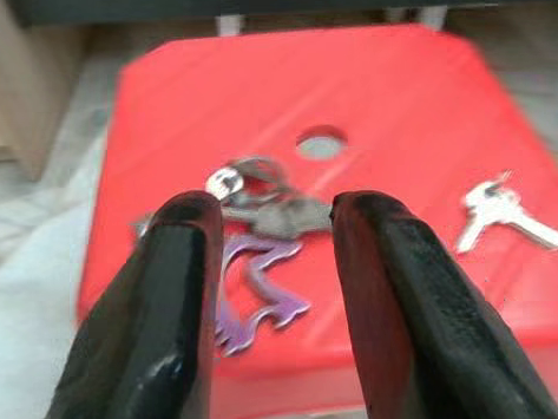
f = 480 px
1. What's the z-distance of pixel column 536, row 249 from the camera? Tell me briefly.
0.233 m or so.
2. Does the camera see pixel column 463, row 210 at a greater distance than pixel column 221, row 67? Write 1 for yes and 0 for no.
0
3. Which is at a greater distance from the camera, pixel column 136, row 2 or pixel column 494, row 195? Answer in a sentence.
It's pixel column 136, row 2.
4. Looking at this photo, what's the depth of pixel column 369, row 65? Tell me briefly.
Roughly 0.333 m from the viewpoint.
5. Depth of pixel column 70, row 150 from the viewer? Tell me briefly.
Estimated at 0.903 m.
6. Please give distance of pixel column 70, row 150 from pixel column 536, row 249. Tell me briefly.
~0.862 m
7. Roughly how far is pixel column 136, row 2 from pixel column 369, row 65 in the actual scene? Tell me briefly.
Straight line: 0.598 m.
